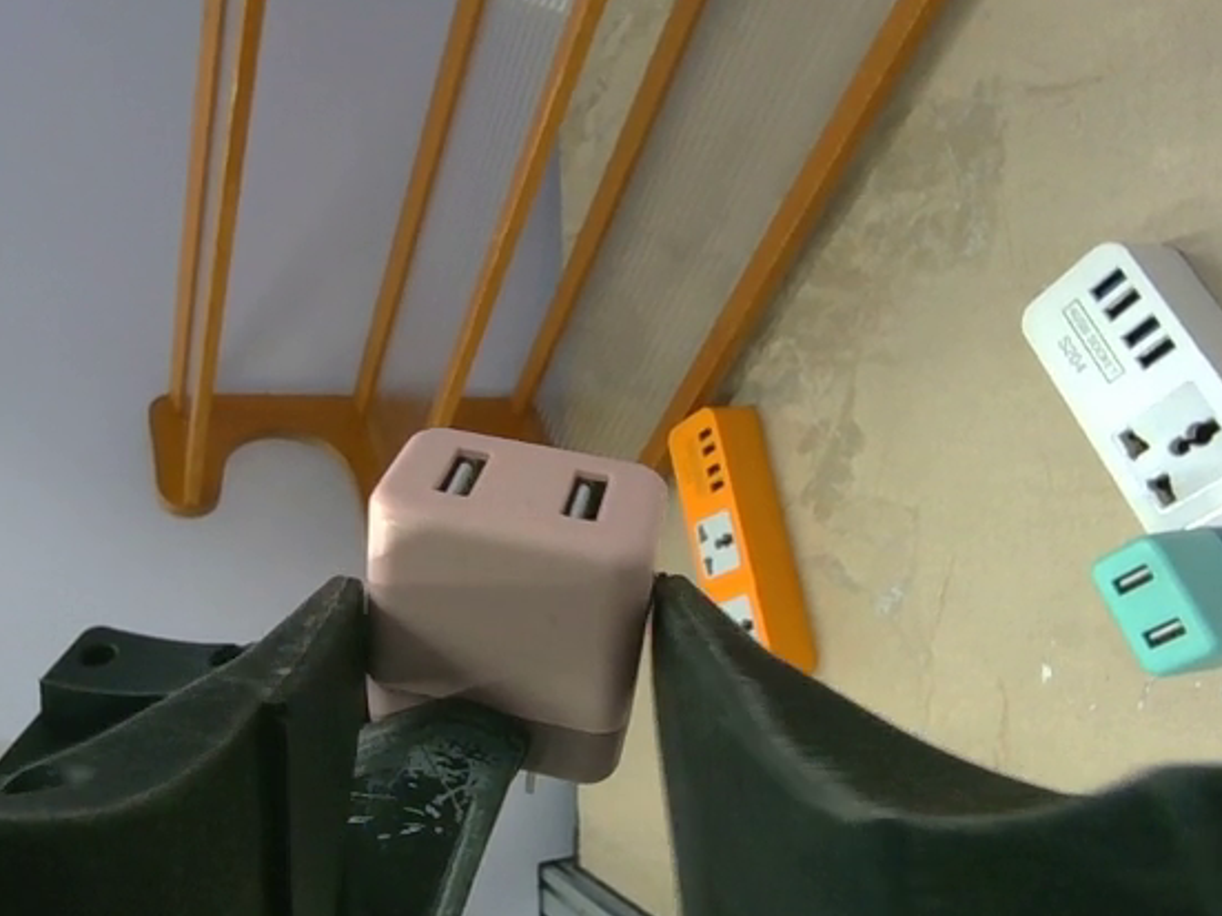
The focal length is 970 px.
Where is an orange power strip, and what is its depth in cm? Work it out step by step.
Pixel: (746, 575)
Opposite edges: (696, 556), (786, 533)
Span in the image = √((786 − 696)² + (556 − 533)²) = 93 px
Actual span ≈ 5.3 cm
Distance from the camera = focal length × actual span / span in the image = 970 × 5.3 / 93 = 55.3 cm
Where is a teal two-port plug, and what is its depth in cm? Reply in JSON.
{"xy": [1196, 608], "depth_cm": 27.9}
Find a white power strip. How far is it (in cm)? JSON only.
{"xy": [1209, 449], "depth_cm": 31.6}
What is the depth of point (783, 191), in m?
0.532
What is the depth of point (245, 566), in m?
0.706
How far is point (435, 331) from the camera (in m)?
0.713
